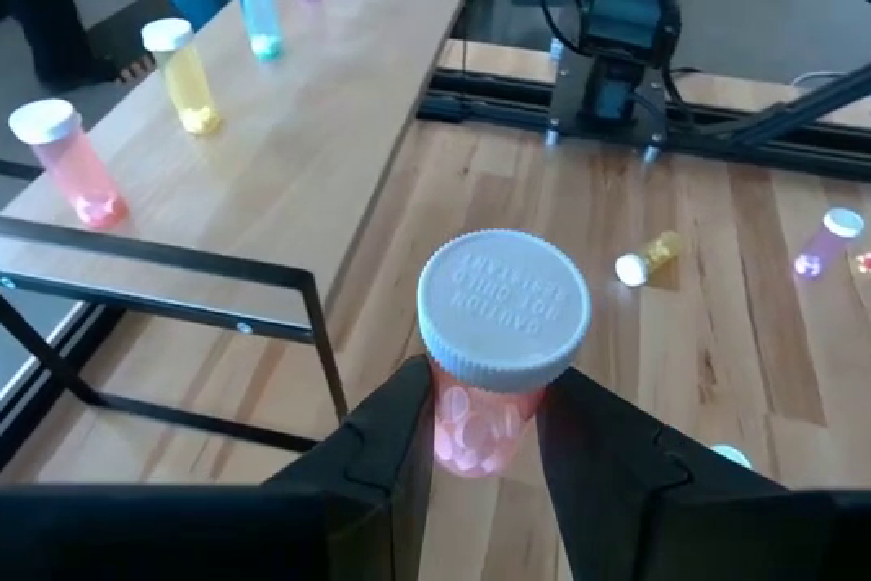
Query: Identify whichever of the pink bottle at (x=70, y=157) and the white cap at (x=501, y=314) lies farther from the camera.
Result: pink bottle
